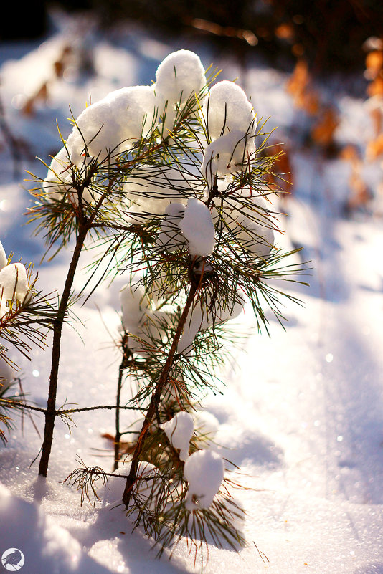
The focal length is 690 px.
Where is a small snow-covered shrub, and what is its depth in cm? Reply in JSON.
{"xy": [172, 272], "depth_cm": 69.6}
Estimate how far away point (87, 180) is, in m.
0.638
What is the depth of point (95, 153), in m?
0.636
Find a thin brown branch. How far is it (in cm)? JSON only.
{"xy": [157, 395], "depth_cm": 66.0}
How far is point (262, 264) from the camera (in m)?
0.643
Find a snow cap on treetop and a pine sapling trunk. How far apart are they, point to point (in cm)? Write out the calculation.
Snow cap on treetop: pixel (112, 123), depth ~ 62.7 cm
Pine sapling trunk: pixel (56, 352), depth ~ 68.4 cm
Difference across the image ~ 22.4 cm
Depth difference = 68.4 - 62.7 = 5.7 cm
Total distance = sqrt(difference across the image**2 + depth difference**2) = sqrt(22.4**2 + 5.7**2) = 23.1 cm
